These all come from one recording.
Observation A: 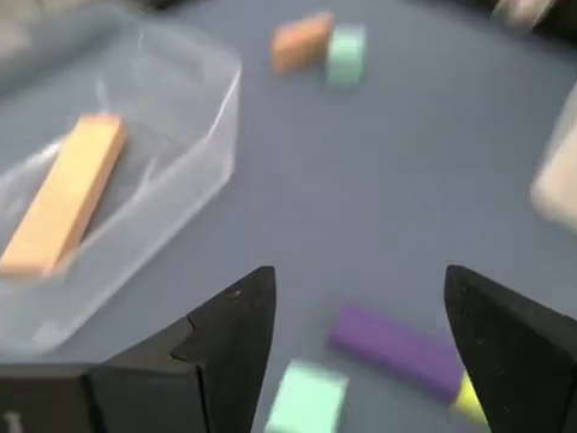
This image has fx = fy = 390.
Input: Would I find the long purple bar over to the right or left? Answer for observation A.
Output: right
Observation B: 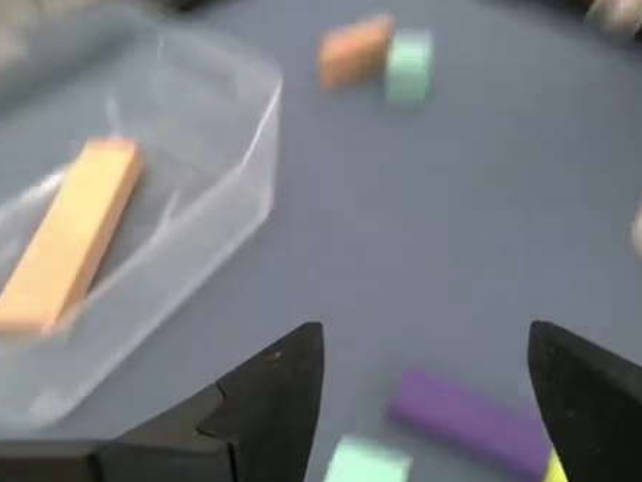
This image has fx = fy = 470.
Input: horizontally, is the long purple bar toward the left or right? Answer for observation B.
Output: right
